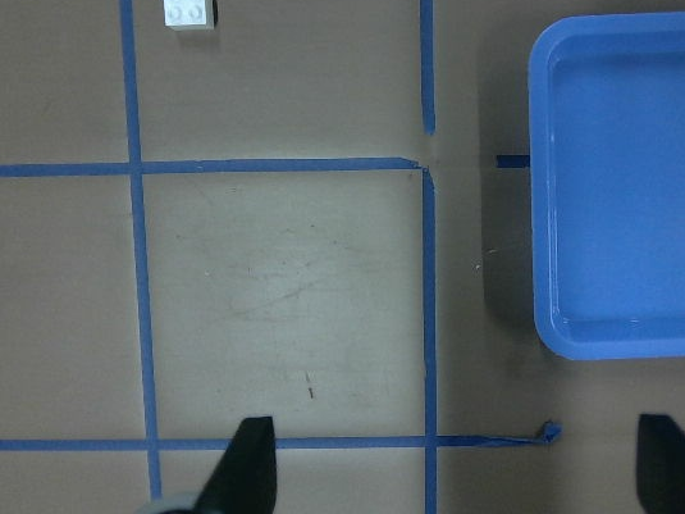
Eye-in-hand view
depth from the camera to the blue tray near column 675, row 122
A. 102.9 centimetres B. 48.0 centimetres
B
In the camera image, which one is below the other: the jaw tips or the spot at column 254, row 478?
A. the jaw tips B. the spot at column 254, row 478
B
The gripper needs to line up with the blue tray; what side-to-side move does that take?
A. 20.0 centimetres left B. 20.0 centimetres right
B
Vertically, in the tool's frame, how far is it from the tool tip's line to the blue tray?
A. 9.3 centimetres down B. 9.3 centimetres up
B
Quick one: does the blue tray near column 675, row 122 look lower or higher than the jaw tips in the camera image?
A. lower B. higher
B
